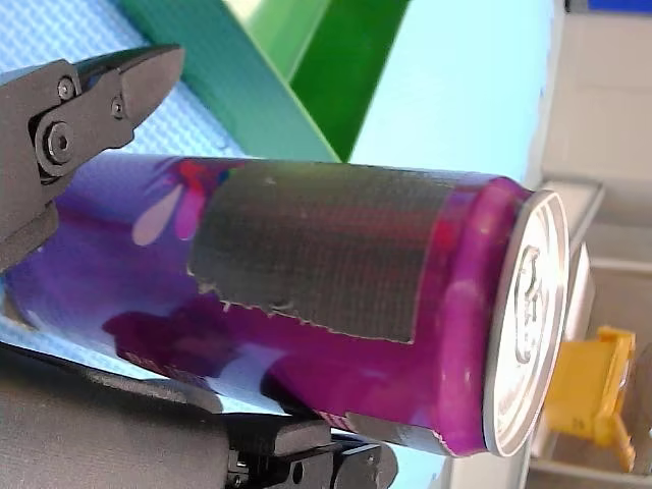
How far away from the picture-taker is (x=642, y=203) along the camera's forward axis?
5.362 ft

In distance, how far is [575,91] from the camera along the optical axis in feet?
5.71

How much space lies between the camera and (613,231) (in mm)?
1733

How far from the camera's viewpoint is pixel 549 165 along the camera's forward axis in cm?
173.9

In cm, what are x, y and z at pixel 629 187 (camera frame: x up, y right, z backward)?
(6.1, 79.7, -161.5)

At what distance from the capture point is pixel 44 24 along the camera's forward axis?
198 mm

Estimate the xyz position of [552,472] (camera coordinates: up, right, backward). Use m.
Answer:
(-0.593, 0.580, -1.484)

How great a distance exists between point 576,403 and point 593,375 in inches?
2.77

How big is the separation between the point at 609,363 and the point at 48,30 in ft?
4.70

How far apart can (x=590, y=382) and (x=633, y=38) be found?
2.879 feet

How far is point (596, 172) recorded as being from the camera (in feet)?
5.43

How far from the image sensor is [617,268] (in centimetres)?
161.4

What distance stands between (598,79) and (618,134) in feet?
0.53

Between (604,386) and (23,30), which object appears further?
(604,386)

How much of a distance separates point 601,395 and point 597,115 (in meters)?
0.71

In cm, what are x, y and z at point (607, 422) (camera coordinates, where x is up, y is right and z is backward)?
(-44.2, 65.1, -135.6)

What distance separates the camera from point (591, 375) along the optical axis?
1399 mm

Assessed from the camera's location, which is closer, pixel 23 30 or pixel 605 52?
pixel 23 30

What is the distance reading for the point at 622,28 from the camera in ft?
5.45

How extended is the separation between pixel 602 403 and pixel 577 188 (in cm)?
55.7
